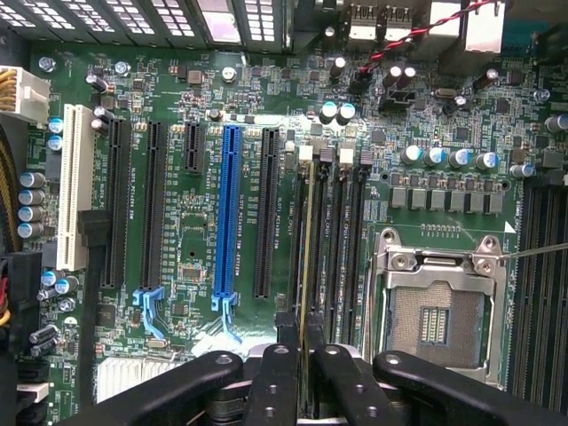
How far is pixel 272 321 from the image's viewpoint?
194mm

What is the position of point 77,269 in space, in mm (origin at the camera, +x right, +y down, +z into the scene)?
(-108, 28, 183)

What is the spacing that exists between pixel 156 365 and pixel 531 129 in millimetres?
244

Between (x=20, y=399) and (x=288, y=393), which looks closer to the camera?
(x=288, y=393)

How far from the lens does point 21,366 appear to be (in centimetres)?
19.1

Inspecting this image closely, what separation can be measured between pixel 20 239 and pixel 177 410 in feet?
0.538

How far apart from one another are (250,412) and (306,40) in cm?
18.2

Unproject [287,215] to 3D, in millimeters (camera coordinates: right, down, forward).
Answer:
(2, -1, 193)

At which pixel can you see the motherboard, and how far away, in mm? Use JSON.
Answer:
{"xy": [204, 235], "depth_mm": 194}

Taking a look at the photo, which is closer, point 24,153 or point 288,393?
point 288,393

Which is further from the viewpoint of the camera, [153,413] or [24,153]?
[24,153]

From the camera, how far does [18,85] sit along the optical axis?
0.554ft

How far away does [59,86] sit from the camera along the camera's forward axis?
19.2 cm

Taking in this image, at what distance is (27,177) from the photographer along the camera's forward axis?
0.611 ft

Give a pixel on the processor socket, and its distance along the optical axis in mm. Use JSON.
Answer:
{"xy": [440, 314], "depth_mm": 191}

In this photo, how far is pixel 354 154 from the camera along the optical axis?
18.8 centimetres

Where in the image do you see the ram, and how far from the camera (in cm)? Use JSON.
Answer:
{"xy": [305, 257], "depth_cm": 18.3}

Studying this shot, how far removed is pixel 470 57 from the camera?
6.62 inches

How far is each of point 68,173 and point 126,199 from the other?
30mm

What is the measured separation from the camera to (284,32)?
0.169m
